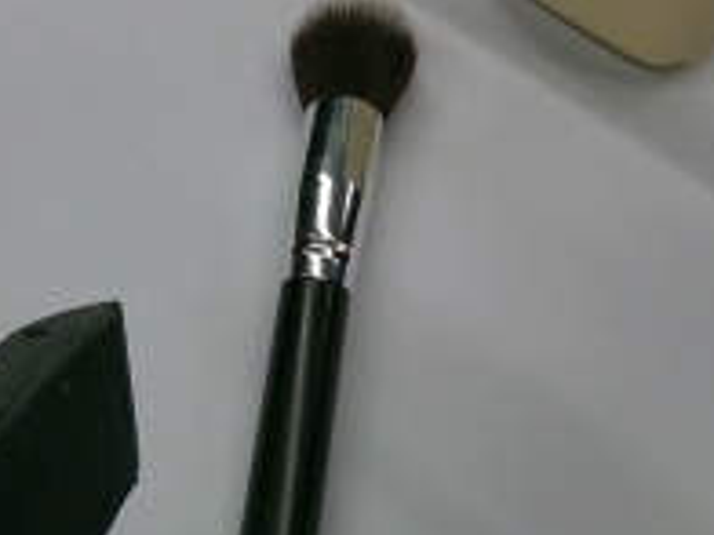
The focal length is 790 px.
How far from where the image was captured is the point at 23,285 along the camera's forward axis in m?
0.20

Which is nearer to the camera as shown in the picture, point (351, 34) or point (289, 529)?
point (289, 529)

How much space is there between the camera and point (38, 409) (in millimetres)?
75

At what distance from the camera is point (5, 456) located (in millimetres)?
70

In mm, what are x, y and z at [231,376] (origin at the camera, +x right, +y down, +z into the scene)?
(-29, 26, 188)

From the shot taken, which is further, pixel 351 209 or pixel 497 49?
pixel 497 49

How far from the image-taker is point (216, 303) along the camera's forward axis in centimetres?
19.6

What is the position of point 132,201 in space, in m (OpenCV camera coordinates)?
(-0.057, -0.017, 0.208)

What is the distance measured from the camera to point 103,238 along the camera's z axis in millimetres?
203

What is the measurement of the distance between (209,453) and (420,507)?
49mm

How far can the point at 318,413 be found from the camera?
0.571 ft

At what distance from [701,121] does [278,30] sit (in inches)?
4.95

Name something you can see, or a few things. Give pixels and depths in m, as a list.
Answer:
- brush [315,343]: 0.180 m

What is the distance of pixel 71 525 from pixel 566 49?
0.661 ft

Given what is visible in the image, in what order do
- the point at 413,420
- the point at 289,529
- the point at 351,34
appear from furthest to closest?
1. the point at 351,34
2. the point at 413,420
3. the point at 289,529

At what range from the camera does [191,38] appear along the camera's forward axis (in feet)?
0.76

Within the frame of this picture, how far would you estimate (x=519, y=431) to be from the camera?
7.20 inches

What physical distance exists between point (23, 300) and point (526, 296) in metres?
0.12
